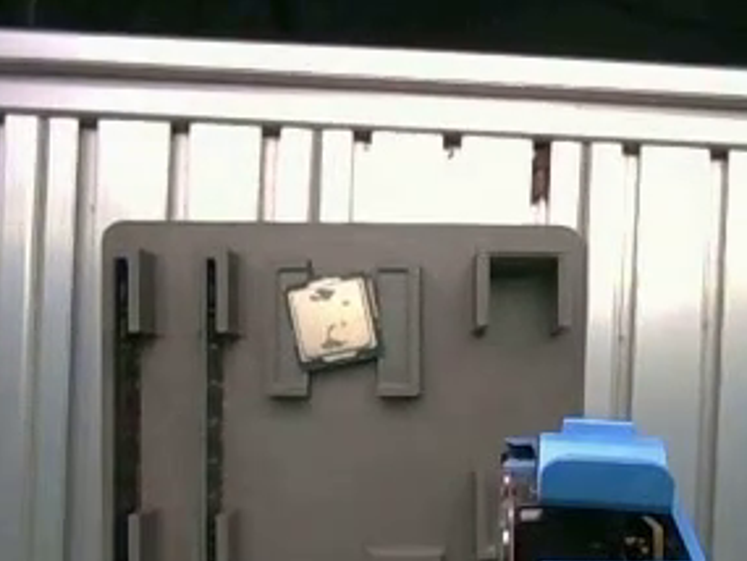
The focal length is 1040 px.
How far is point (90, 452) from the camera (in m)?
0.45
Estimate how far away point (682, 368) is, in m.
0.46
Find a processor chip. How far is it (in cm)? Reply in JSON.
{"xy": [331, 313], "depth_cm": 43.3}
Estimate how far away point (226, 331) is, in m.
0.42
